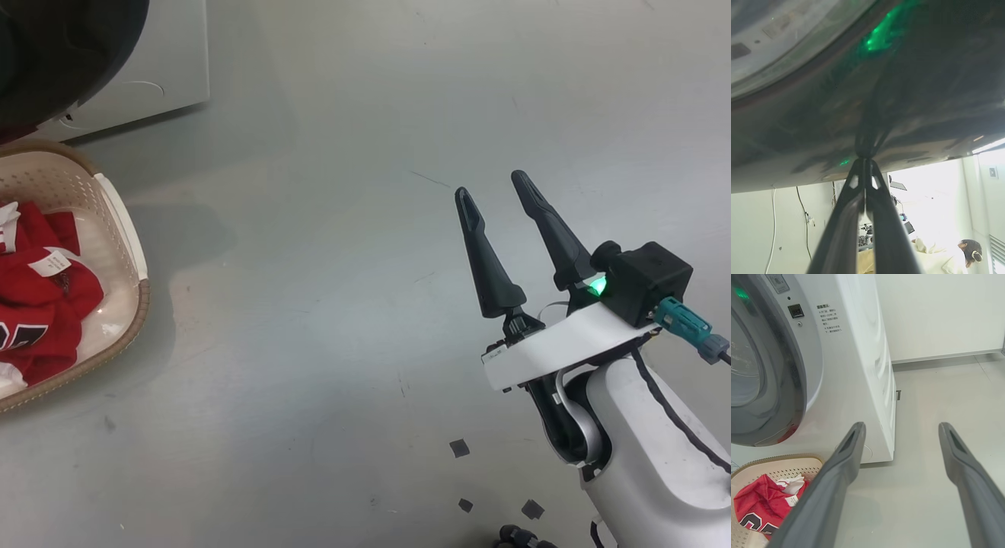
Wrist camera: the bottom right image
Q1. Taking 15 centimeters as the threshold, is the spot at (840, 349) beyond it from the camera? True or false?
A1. True

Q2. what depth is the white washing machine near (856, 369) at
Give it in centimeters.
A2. 37.8 centimeters

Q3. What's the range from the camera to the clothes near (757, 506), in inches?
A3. 16.2 inches

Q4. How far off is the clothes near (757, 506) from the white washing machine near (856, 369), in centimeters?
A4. 35.9 centimeters

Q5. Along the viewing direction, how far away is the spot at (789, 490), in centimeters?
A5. 46.8 centimeters

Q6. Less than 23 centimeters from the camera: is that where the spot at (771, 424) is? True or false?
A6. False

